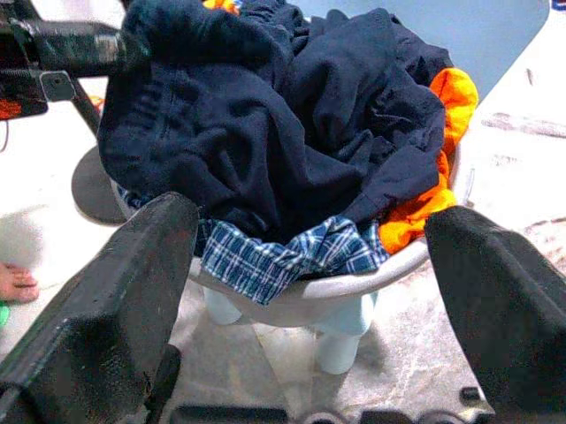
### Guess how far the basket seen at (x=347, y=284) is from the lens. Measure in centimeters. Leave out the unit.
24.8

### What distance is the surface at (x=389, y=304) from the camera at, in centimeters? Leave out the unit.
82.8

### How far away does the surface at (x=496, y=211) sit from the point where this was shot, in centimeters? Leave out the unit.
94.6

